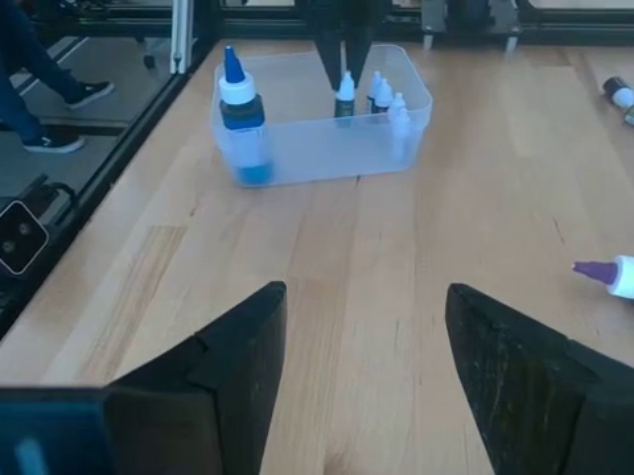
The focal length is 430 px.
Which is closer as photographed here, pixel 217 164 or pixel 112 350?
pixel 112 350

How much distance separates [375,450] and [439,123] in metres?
0.329

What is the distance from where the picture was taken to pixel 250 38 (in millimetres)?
612

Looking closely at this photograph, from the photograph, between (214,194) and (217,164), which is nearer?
(214,194)

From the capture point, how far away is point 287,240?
345 mm

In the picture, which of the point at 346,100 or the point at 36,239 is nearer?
the point at 36,239

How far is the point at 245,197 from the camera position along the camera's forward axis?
0.385 metres

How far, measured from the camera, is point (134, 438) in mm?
42

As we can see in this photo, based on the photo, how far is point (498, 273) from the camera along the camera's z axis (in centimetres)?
30.9

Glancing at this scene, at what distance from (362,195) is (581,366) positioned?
316 millimetres

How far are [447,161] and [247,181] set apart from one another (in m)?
0.186

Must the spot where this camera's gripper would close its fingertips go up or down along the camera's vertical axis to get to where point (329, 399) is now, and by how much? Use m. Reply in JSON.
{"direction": "down", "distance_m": 0.079}

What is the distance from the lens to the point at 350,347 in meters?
0.278

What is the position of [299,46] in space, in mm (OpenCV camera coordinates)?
(-24, -263, 588)

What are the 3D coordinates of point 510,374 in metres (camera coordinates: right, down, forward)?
(0.034, 0.024, 0.073)

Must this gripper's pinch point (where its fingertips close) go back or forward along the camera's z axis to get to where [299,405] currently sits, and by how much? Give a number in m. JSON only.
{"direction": "forward", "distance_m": 0.146}

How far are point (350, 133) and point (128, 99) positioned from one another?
2.007 meters

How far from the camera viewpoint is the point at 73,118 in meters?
2.034

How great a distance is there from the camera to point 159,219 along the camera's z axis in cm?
37.2

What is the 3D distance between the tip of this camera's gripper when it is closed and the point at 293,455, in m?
0.166

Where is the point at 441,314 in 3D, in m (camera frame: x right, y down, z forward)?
(0.085, 0.053, 0.289)

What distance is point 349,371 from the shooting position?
267 mm

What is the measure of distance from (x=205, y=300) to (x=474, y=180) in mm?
252

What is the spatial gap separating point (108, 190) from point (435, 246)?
0.304 m

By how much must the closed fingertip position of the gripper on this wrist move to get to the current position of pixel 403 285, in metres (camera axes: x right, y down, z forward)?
(0.049, 0.017, 0.199)

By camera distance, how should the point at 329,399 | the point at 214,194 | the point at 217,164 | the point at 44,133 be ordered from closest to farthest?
the point at 329,399 → the point at 214,194 → the point at 217,164 → the point at 44,133

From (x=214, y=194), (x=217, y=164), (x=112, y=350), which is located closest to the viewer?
(x=112, y=350)
